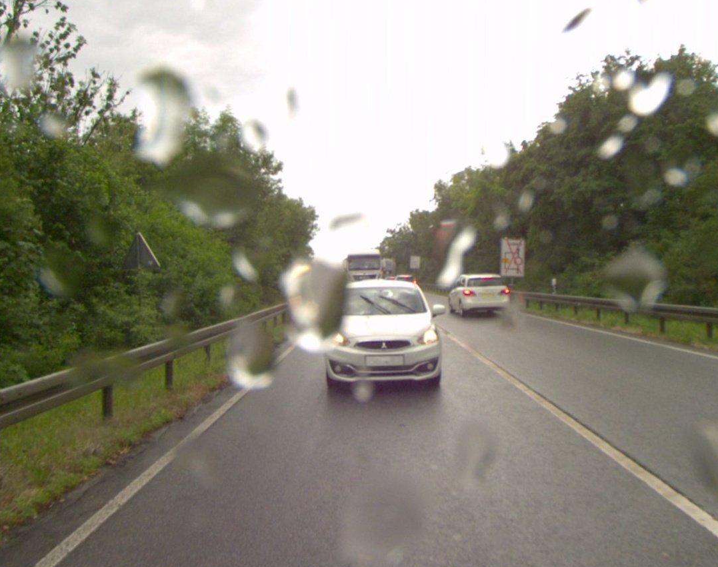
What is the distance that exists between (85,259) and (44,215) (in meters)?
1.07

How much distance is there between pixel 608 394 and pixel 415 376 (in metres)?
2.64

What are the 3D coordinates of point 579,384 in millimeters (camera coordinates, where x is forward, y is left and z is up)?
(8891, -3278, -1503)

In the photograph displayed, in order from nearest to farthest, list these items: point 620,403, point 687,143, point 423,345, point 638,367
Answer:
1. point 620,403
2. point 423,345
3. point 638,367
4. point 687,143

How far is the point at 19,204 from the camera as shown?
10216 mm

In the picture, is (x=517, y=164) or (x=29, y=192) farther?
(x=517, y=164)

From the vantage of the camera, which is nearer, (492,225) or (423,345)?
(423,345)

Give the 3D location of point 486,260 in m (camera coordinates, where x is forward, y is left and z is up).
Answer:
(46.36, -9.89, 1.75)

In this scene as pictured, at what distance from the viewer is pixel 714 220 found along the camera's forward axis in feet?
60.1

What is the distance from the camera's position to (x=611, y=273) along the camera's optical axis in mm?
24429

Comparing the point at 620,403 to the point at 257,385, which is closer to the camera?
the point at 620,403

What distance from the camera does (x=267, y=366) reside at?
463 inches

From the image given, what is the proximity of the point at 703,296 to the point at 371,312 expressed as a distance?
35.2ft

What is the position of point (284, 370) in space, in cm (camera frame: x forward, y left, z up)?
(1116, 134, -159)

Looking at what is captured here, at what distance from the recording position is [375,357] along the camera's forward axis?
342 inches

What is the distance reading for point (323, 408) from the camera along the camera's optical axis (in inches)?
308

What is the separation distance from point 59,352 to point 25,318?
3.20 ft

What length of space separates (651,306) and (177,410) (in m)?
13.9

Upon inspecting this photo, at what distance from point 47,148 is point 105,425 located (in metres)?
6.69

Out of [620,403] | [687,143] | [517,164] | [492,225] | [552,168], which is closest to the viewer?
[620,403]

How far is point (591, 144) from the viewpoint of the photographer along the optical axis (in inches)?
1045

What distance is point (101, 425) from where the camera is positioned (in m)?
6.58

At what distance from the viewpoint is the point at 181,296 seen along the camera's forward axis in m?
15.8
